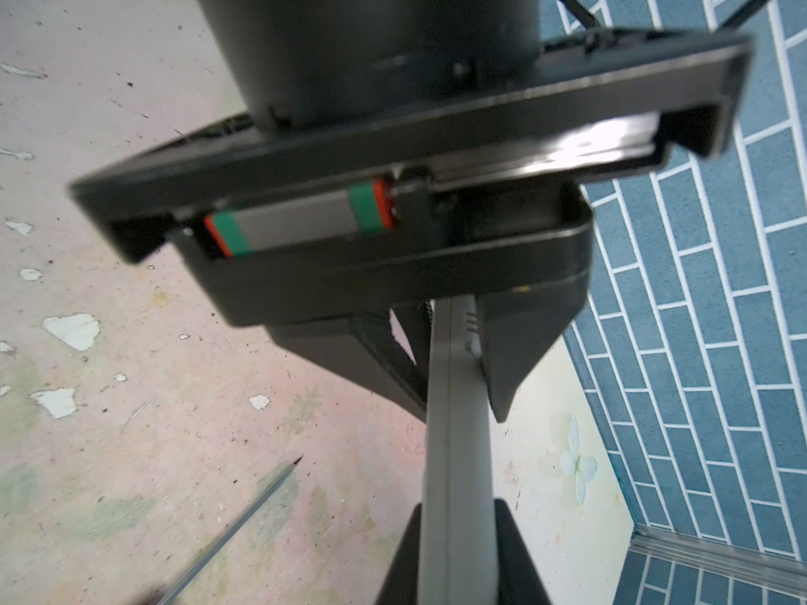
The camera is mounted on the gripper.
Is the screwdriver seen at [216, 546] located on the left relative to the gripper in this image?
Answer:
yes
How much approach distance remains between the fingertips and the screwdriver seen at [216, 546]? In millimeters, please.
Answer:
72
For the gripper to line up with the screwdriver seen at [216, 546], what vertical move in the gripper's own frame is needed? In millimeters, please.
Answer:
124 down
